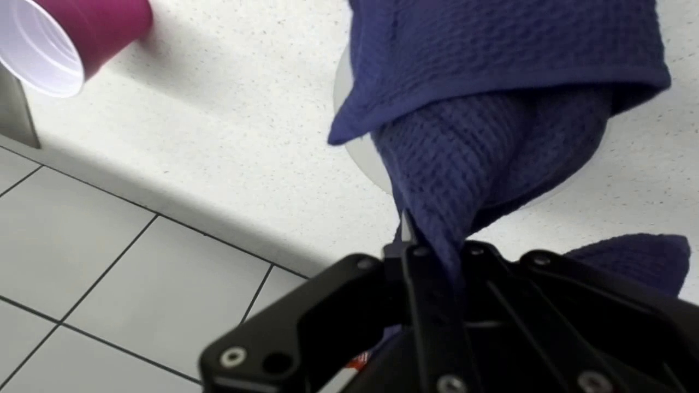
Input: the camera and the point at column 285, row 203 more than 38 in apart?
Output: no
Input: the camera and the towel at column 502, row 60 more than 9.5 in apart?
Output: no
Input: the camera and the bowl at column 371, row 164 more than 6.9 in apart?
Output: yes
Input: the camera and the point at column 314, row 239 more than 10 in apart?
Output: yes
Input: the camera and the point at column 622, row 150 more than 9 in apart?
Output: yes
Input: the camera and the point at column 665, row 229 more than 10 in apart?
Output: yes
